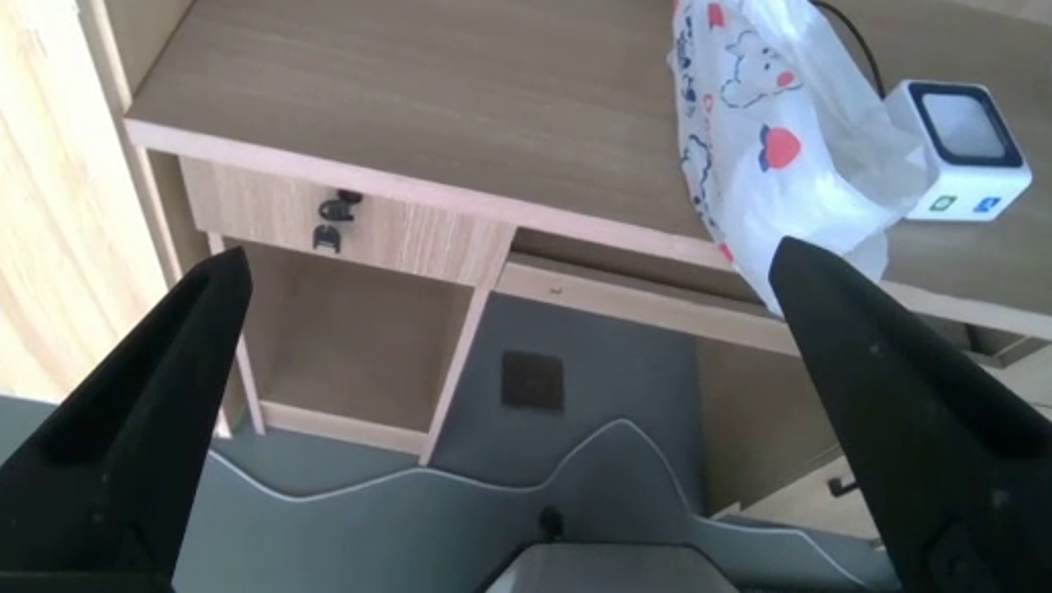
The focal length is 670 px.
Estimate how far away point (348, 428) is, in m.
1.04
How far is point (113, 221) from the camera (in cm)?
60.4
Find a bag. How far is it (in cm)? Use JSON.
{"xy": [801, 166], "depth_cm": 41.8}
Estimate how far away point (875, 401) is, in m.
0.10
